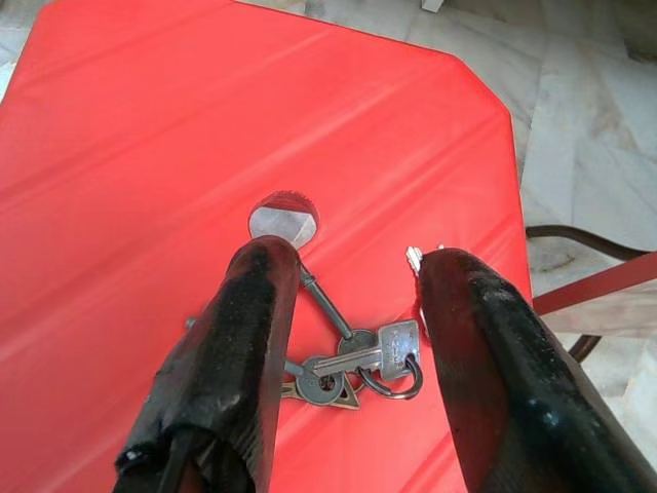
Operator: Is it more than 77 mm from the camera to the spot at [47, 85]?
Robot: yep
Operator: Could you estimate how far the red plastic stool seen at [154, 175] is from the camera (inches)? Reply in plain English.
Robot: Measured from the camera, the red plastic stool seen at [154, 175] is 7 in away.
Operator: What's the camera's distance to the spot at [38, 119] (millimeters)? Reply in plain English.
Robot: The camera is separated from the spot at [38, 119] by 179 mm.
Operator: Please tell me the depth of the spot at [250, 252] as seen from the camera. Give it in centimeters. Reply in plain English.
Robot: The spot at [250, 252] lies at roughly 8 cm from the camera.
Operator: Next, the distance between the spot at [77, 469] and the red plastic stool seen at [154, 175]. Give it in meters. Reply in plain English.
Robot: The direct distance between the spot at [77, 469] and the red plastic stool seen at [154, 175] works out to 0.12 m.
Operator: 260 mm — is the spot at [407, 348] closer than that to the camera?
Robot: yep
